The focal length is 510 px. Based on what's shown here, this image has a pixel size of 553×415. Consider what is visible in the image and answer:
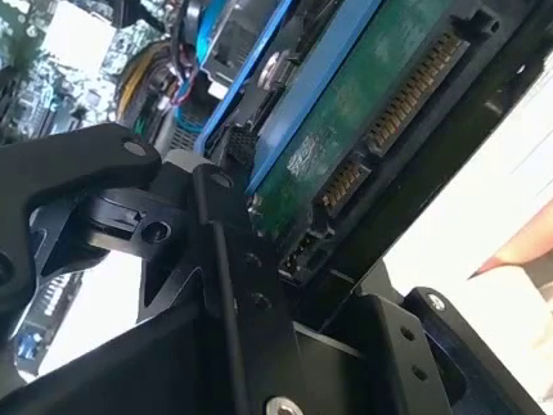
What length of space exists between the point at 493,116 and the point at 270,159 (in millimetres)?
54

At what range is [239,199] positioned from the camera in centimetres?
11.1

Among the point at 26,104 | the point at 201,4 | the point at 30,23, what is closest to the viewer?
the point at 201,4

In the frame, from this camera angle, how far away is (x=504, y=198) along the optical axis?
0.505 m

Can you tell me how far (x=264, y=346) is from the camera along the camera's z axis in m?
0.073

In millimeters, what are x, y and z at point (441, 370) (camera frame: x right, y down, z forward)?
(35, 34, 109)

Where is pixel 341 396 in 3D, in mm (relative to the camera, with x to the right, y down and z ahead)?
(10, 30, 83)

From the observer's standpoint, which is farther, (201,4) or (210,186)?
(201,4)

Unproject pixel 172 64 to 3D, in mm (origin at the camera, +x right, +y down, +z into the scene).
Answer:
(-66, -91, 319)

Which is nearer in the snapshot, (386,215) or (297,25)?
(386,215)

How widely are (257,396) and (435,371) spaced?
0.040 metres

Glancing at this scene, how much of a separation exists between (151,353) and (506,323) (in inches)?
25.63

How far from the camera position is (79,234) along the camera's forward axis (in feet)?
0.329

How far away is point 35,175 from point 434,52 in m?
0.072

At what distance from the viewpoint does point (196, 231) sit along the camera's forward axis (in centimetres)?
9.8

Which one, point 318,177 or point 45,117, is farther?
point 45,117

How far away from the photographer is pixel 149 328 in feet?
0.248

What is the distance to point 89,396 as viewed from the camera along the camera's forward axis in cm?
6.1

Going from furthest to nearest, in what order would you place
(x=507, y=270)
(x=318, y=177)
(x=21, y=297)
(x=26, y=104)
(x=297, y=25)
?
(x=507, y=270) > (x=26, y=104) > (x=297, y=25) > (x=318, y=177) > (x=21, y=297)

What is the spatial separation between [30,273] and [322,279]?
0.195ft

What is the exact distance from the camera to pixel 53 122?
0.415 meters

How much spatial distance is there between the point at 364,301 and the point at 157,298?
42 mm

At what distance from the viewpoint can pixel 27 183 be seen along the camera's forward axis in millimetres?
80
